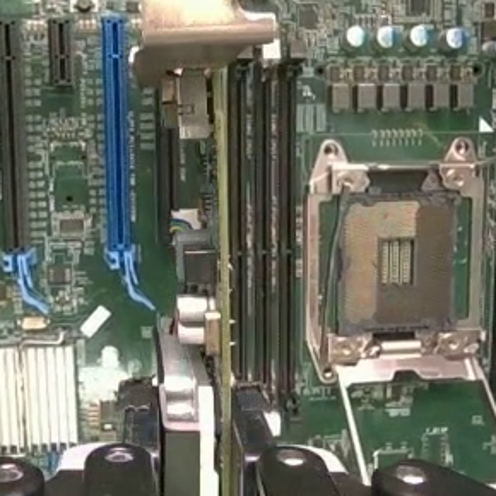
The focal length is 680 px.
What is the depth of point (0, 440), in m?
0.275
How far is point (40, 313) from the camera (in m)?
0.274
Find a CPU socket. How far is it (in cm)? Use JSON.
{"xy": [390, 255], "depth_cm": 28.0}
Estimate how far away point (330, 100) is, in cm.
27.0
